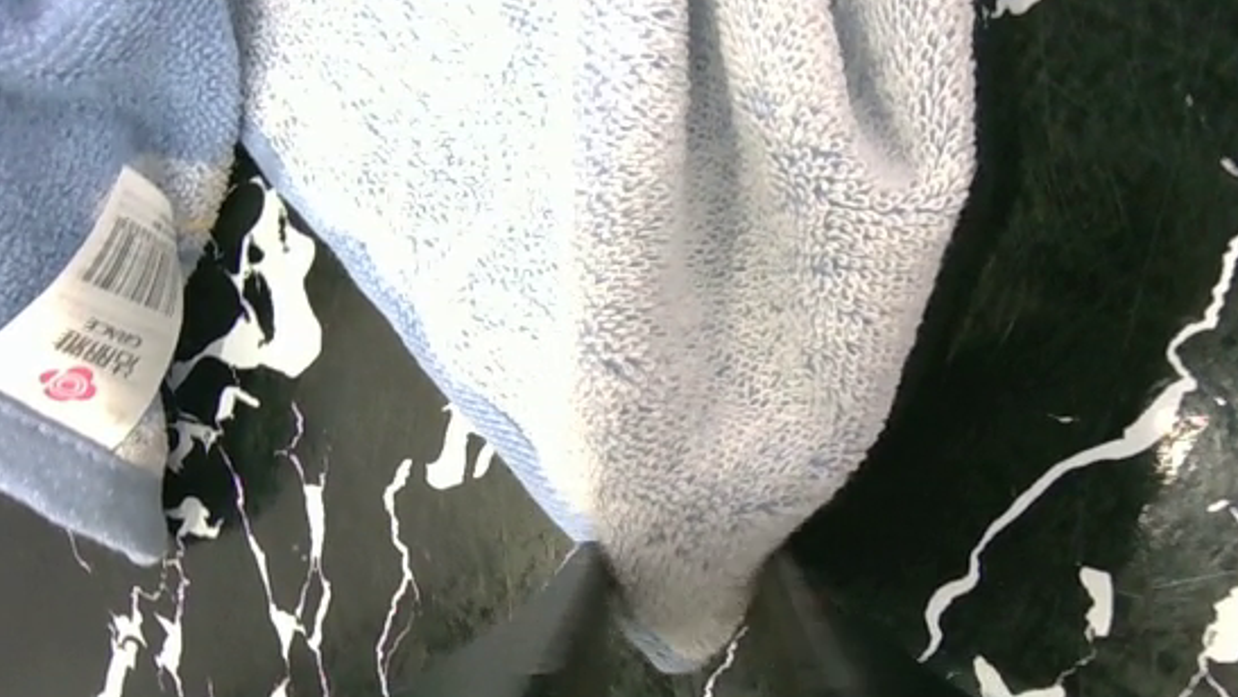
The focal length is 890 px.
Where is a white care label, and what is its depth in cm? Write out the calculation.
Location: (82, 356)
Edge pixels: (33, 408), (175, 244)
Size in pixels = √((175 - 33)² + (408 - 244)²) = 217 px
Physical size ≈ 3.9 cm
Depth = focal length · physical size / size in pixels = 890 · 3.9 / 217 = 16.0 cm
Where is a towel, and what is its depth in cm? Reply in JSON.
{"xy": [634, 152], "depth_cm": 11.9}
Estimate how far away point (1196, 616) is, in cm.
12.9
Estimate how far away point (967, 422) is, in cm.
13.5
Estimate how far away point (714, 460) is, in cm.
13.0
